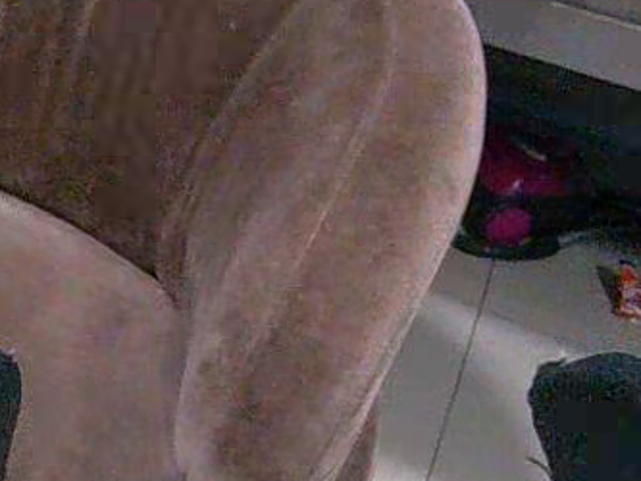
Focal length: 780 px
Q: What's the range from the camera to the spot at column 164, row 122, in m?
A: Maybe 0.686 meters.
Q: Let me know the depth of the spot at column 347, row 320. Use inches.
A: Approximately 18.0 inches.
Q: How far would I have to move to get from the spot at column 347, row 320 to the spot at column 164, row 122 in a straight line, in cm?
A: About 31.4 centimeters, straight-line.
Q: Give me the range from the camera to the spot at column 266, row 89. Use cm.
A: Estimated at 61.3 centimeters.
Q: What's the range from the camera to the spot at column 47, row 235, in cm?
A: 74.6 centimeters or so.
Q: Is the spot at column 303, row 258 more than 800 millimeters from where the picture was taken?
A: no
